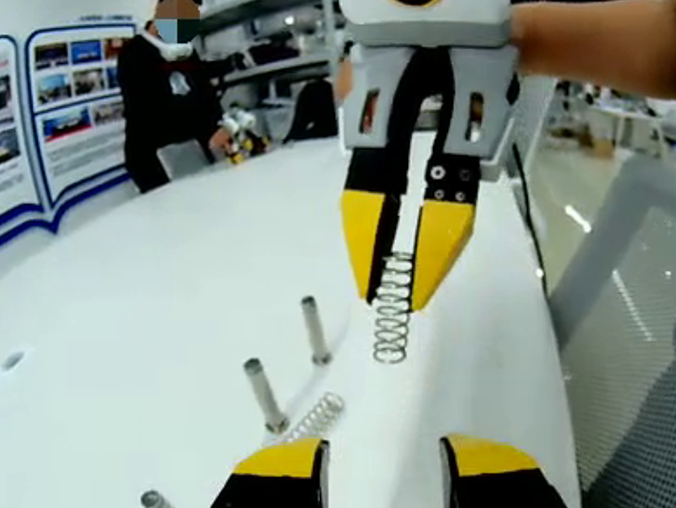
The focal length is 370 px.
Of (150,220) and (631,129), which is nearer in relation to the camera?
(150,220)

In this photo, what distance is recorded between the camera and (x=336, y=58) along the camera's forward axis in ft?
6.838

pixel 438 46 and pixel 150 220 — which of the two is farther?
pixel 150 220

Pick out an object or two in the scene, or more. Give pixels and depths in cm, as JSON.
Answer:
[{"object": "loose spring", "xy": [313, 420], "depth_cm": 23.3}]

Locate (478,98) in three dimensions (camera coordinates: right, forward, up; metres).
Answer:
(0.063, 0.149, 0.072)

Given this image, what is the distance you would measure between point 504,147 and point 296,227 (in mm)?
481

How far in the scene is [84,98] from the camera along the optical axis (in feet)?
6.202

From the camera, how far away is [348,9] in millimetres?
144

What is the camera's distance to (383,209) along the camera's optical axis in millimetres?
155

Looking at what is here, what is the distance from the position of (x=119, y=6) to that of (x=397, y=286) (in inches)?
119.96

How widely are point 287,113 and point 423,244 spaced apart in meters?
2.589

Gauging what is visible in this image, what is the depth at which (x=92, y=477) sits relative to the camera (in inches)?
7.50

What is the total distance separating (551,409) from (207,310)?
1.145 ft

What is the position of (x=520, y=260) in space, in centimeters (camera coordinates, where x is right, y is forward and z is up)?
(21.5, 39.9, -0.6)

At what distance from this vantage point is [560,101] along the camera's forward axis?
4597 mm

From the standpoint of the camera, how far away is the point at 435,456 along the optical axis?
0.635 feet

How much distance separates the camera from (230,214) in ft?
2.397

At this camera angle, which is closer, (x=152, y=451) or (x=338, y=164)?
(x=152, y=451)
